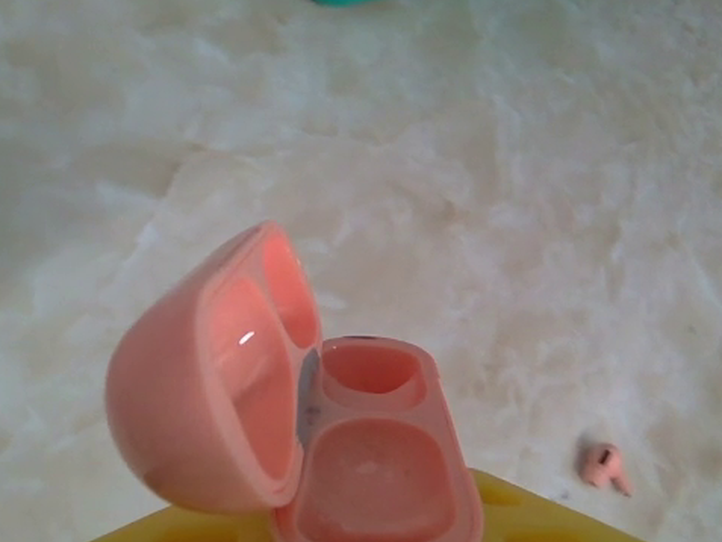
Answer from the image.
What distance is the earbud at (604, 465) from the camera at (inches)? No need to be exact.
11in.
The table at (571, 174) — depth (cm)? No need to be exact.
36cm.
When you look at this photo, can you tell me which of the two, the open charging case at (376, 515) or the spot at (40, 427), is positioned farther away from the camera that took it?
The spot at (40, 427).
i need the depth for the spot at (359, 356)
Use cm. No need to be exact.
10cm.
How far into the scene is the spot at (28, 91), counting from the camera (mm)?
241mm.
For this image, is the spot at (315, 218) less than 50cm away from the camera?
Yes.
